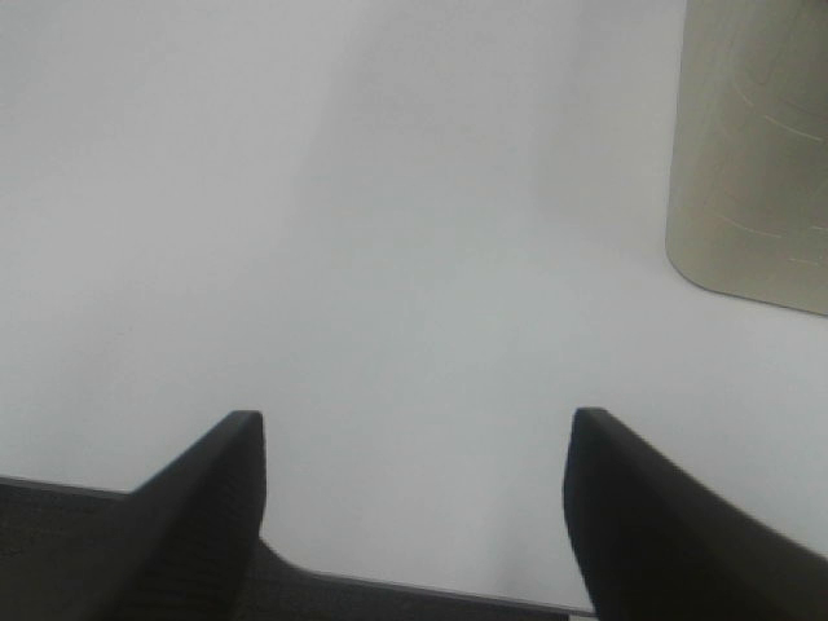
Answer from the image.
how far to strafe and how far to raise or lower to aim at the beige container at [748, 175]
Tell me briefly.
Roughly 16.0 centimetres right and 1.3 centimetres up.
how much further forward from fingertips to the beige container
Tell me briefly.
Around 20.0 centimetres forward.
